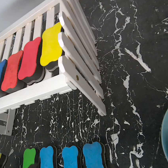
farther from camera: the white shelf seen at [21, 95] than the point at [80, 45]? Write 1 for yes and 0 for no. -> 0
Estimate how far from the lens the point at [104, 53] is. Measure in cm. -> Close to 34.2 cm.
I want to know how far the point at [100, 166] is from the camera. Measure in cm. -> I'd say 21.9 cm.
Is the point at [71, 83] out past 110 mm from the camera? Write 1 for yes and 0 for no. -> 1
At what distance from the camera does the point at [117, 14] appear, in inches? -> I'd estimate 14.9 in.
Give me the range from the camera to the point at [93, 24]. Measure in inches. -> It's roughly 16.0 in from the lens.
